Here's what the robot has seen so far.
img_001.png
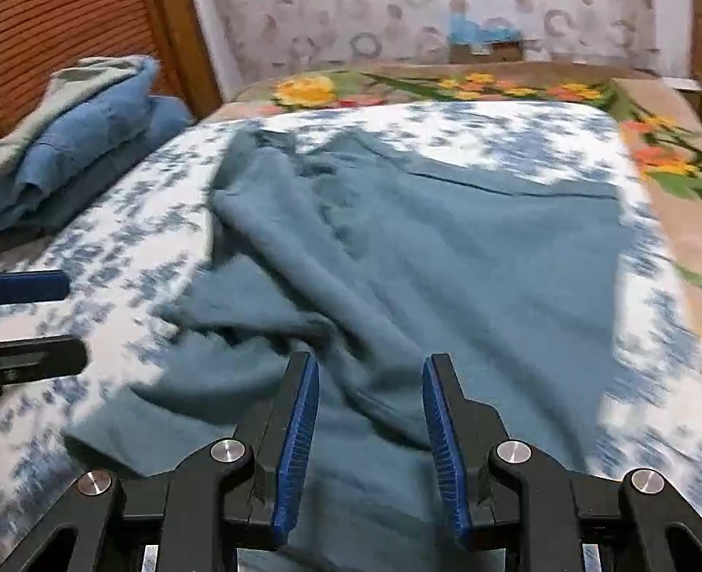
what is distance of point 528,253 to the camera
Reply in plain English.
Point 528,253 sits 243 mm from the camera.
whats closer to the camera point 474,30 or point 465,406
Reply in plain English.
Between point 465,406 and point 474,30, the nearer to the camera turns out to be point 465,406.
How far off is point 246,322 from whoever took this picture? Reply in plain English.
The depth of point 246,322 is 199 mm.
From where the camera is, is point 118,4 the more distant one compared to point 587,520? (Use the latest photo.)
Yes.
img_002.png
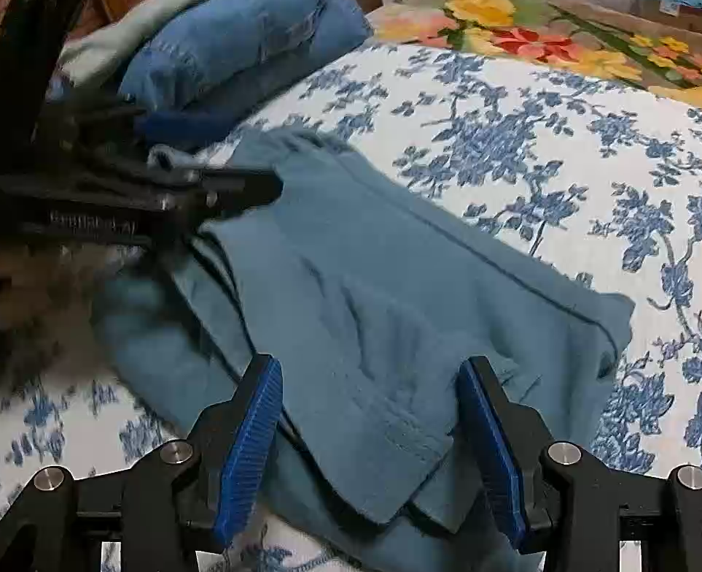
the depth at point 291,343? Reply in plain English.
As far as I can tell, point 291,343 is 159 mm from the camera.
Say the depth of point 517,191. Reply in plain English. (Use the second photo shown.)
The z-distance from the camera to point 517,191 is 224 mm.
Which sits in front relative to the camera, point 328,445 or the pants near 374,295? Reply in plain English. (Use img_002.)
Of the two, point 328,445 and the pants near 374,295, the one nearest the camera is point 328,445.
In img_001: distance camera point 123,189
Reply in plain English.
Seen from the camera, point 123,189 lies at a depth of 408 mm.
